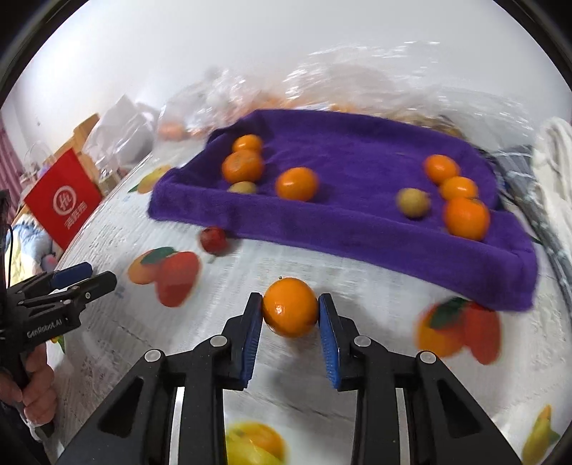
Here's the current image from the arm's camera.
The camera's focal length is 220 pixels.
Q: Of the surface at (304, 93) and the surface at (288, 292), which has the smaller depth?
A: surface at (288, 292)
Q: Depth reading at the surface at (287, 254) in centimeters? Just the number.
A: 16.6
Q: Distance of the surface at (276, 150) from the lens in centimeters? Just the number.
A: 26.0
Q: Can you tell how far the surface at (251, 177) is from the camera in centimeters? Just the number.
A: 20.6
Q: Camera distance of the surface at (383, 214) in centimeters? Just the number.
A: 17.6
